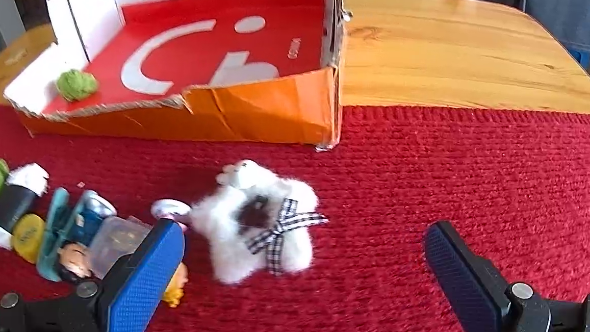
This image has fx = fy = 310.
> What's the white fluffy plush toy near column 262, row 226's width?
5.5 centimeters
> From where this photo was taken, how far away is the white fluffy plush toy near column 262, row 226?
13.6 centimeters
